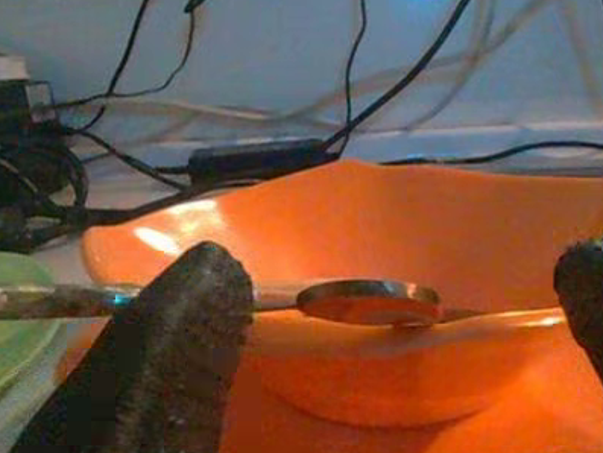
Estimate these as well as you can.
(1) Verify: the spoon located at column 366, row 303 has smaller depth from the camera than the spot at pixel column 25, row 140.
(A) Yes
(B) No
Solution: A
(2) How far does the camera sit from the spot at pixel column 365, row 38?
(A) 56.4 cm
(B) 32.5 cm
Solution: A
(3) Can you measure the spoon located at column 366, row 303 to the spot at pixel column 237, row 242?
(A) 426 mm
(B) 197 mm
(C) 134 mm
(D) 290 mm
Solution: C
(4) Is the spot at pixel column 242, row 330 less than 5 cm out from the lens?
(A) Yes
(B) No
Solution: B
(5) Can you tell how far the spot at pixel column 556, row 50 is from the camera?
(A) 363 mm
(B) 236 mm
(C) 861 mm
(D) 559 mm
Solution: D
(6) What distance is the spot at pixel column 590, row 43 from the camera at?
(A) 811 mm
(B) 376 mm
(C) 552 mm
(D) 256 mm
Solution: C
